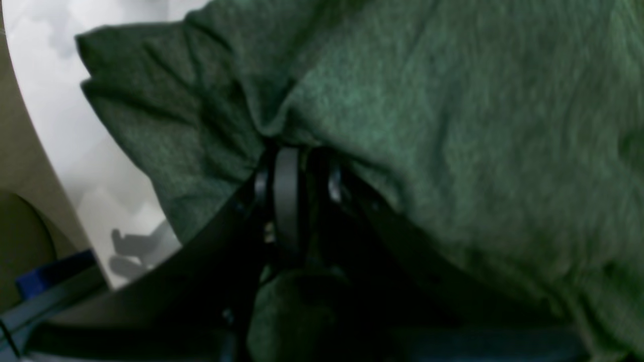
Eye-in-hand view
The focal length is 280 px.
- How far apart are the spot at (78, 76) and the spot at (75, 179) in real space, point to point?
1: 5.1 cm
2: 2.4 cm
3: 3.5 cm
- 1
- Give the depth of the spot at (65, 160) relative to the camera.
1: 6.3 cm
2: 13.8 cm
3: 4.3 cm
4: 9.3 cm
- 2
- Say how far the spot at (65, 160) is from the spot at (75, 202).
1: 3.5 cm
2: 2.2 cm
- 2
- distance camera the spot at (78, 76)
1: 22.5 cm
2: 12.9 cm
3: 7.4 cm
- 2
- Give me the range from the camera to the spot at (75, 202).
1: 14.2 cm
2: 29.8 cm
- 1
